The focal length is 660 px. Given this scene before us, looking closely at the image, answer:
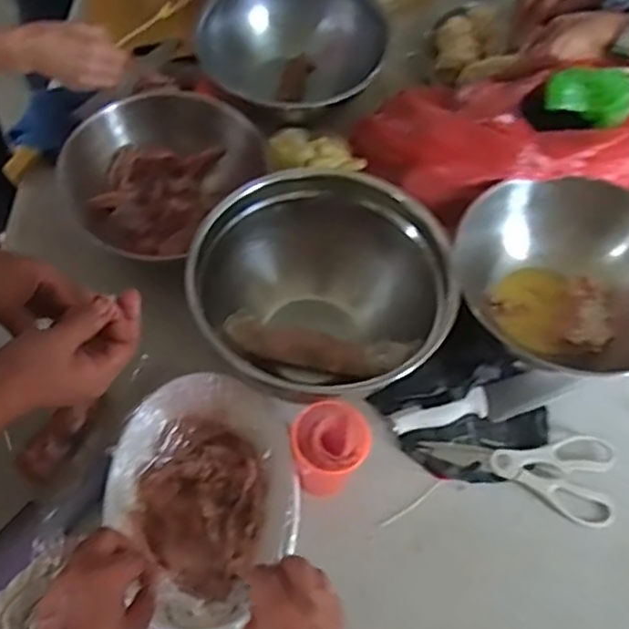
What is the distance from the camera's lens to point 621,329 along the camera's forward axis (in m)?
0.748

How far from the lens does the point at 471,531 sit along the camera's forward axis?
668 mm

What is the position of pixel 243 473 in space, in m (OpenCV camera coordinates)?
(-0.071, 0.157, 0.640)

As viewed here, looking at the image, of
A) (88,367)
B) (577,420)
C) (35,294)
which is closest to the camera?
(88,367)

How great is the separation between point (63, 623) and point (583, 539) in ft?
1.593

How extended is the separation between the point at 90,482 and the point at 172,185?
1.259 feet

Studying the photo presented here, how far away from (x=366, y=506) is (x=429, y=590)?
9.6cm

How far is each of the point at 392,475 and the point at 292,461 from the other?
0.112 metres

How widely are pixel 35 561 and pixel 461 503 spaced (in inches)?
16.54

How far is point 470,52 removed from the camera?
93.7 cm

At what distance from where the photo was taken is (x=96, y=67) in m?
0.743

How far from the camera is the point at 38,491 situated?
2.067 ft

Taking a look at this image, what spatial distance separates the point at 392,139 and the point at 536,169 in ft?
0.583

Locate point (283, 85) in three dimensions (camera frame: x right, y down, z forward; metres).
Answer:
(-0.046, -0.326, 0.944)

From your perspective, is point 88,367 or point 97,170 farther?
point 97,170

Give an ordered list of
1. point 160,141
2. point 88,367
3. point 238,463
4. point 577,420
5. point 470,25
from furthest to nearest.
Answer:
point 470,25 > point 160,141 > point 577,420 > point 238,463 > point 88,367

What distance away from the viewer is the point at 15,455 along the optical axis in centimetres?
63.6

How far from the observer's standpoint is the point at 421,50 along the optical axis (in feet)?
3.163

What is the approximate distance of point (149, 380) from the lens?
69.8 centimetres

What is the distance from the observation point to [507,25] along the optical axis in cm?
97.6

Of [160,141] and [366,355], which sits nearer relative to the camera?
[366,355]

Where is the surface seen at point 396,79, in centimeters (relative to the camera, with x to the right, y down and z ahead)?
(10.8, -32.0, 92.3)

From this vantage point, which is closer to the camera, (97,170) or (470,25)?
(97,170)
